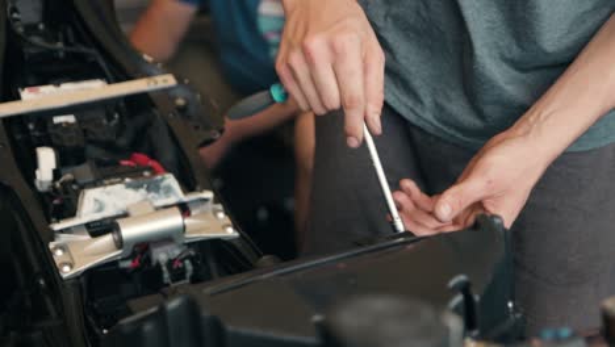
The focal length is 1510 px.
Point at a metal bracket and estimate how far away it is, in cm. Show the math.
Pixel: (138, 231)
Opposite edges: (51, 253), (224, 212)
Apparent span = sqrt((224 - 51)^2 + (253 - 212)^2) = 178 px
True span ≈ 15.9 cm
Distance from the camera = focal length * true span / apparent span = 1510 * 15.9 / 178 = 134.9 cm
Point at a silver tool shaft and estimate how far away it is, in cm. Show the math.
Pixel: (383, 182)
Opposite edges: (363, 124), (401, 231)
Apparent span = sqrt((401 - 363)^2 + (231 - 124)^2) = 114 px
True span ≈ 10.1 cm
Distance from the camera = focal length * true span / apparent span = 1510 * 10.1 / 114 = 133.8 cm
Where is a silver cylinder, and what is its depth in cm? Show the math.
Pixel: (150, 228)
Opposite edges: (116, 235), (183, 220)
Apparent span = sqrt((183 - 116)^2 + (235 - 220)^2) = 69 px
True span ≈ 6.2 cm
Distance from the camera = focal length * true span / apparent span = 1510 * 6.2 / 69 = 135.7 cm
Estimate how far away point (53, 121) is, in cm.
150.7
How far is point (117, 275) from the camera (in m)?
1.388
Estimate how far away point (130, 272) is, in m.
1.383
